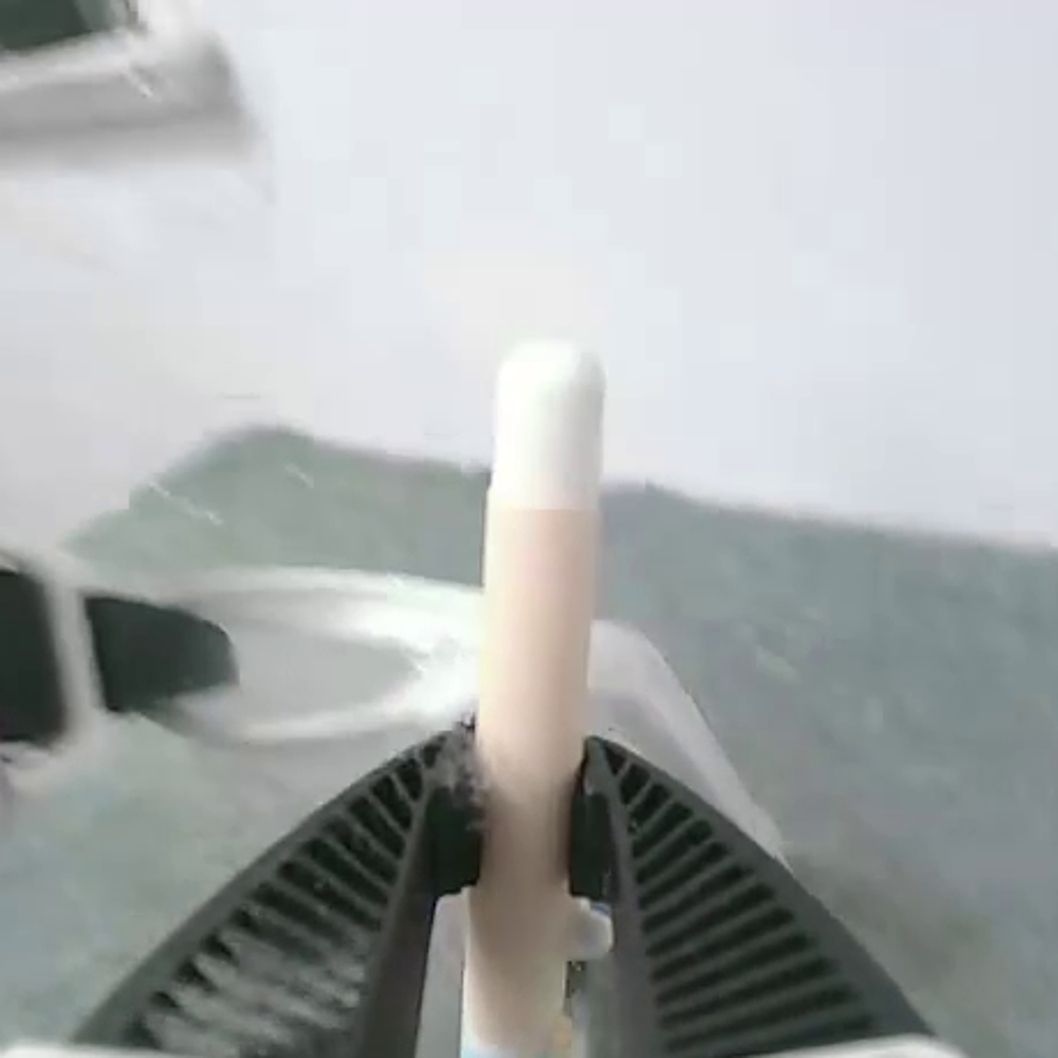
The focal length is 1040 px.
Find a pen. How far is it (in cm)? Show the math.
Position in the image: (535, 593)
Edge pixels: (476, 718), (587, 724)
Size in the image = √((587 - 476)² + (724 - 718)²) = 111 px
Actual size ≈ 1.3 cm
Depth = focal length × actual size / size in the image = 1040 × 1.3 / 111 = 12.2 cm
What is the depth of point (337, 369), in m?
0.810
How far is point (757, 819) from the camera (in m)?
0.459
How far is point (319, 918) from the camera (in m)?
0.092
